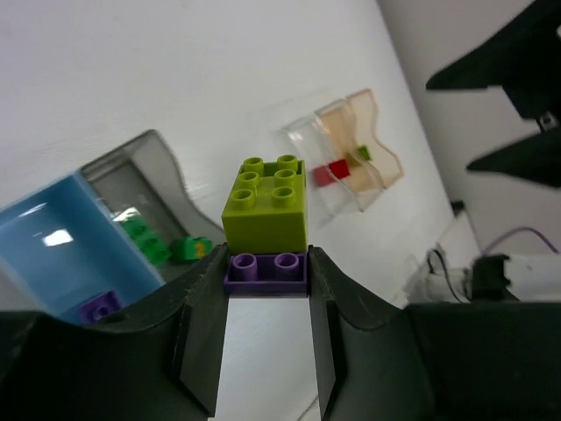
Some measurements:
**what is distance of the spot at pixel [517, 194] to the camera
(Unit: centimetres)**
81.8 cm.

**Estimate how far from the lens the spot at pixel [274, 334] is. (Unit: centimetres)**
43.5 cm.

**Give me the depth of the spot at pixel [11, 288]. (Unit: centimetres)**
27.1 cm.

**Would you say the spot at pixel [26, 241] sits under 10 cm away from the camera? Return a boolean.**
False

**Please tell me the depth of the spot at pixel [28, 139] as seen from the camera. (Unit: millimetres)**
298 mm.

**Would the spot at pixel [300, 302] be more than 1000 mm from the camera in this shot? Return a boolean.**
False

